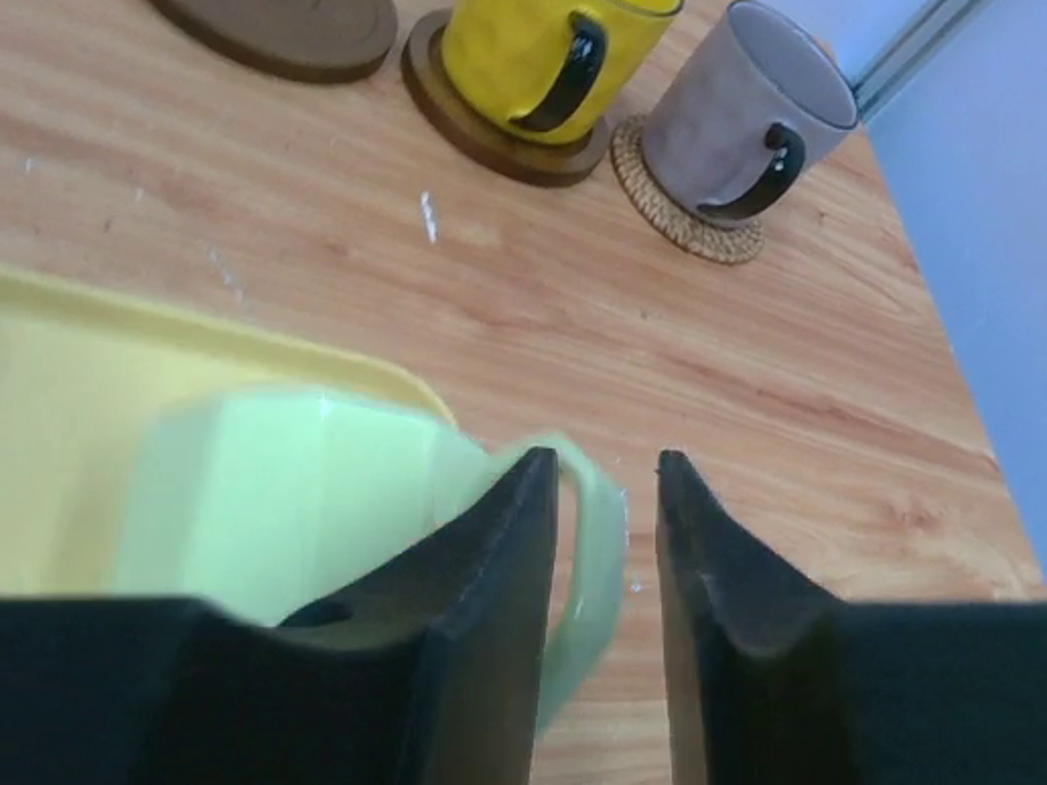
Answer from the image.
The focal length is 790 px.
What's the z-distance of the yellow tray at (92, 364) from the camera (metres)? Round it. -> Close to 0.22m.
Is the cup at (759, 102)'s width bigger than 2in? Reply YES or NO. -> YES
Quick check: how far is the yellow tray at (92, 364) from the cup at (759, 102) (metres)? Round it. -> The distance is about 0.29m.
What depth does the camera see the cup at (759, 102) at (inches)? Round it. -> About 15in from the camera.
